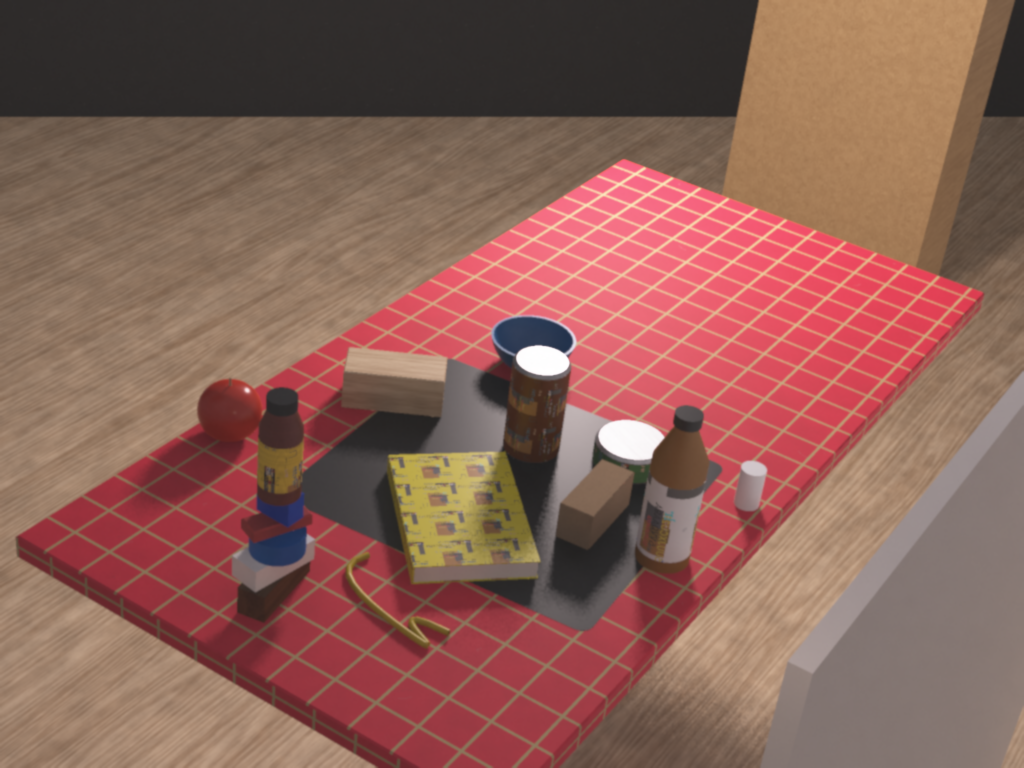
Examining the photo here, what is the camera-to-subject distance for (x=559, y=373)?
186.2 cm

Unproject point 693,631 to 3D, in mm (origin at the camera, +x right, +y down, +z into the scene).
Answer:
(323, 441, 2997)

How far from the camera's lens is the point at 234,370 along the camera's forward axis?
3.547 m

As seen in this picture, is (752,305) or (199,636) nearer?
(199,636)

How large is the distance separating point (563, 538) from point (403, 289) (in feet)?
7.062

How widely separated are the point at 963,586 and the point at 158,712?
58.82 inches

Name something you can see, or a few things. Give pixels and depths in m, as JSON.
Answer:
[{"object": "bottle", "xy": [280, 449], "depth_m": 1.571}, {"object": "can", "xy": [536, 404], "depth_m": 1.872}]

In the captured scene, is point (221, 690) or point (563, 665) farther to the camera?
point (221, 690)

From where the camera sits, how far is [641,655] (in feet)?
5.473

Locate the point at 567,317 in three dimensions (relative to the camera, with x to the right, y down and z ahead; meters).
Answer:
(0.073, -0.087, 2.206)

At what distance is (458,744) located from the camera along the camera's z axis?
1.541m

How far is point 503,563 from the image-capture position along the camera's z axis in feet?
5.679

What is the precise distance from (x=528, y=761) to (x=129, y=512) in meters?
0.526

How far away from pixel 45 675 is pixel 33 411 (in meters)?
0.765

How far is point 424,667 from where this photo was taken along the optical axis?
1622 millimetres

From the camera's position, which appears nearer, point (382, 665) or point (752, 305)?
point (382, 665)

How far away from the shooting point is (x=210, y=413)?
6.095 feet

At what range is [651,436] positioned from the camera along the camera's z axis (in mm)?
1931
